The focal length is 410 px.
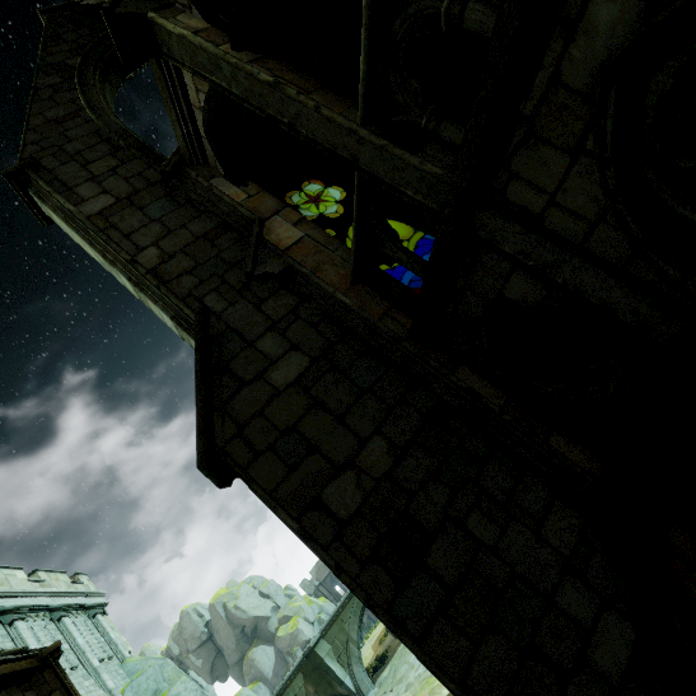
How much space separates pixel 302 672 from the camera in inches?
1113

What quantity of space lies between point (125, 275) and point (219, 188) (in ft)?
7.08

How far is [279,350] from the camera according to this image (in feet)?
18.8

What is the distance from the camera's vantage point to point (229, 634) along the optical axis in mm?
57076

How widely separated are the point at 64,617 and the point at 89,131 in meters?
21.2

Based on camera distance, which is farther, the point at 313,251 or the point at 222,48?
the point at 313,251

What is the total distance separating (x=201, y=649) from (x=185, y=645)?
8.14ft

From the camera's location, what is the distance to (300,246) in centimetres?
653

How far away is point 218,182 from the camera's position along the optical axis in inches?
286

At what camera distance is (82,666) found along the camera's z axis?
18.4m

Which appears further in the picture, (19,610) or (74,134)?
(19,610)

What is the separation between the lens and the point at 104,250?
266 inches

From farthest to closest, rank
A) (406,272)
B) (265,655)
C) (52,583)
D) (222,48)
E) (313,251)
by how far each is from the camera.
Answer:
(265,655)
(406,272)
(52,583)
(313,251)
(222,48)

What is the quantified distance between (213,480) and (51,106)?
28.3 ft

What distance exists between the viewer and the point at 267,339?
5.82 m

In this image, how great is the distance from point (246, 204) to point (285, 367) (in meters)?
3.20

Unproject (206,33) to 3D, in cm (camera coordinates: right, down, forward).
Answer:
(-171, -384, 486)

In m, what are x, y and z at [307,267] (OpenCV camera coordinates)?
(-0.62, -1.27, 6.30)

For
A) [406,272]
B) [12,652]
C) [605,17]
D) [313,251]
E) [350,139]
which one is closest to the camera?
[605,17]

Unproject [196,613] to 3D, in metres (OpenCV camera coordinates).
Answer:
(-21.23, 37.29, 61.05)

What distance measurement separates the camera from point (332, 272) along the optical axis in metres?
6.27

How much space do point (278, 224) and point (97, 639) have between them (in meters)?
23.9

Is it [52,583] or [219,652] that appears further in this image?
[219,652]
